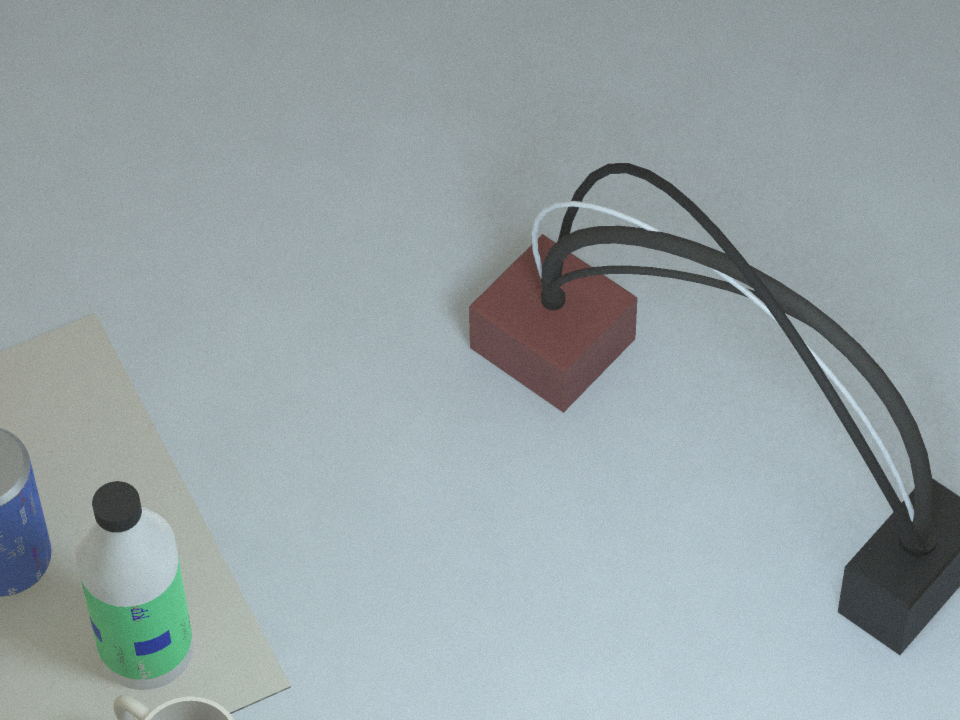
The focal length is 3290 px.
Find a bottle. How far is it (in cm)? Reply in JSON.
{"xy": [134, 590], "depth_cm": 209.2}
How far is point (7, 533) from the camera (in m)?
2.18
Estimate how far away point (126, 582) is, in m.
2.09
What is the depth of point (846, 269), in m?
2.39
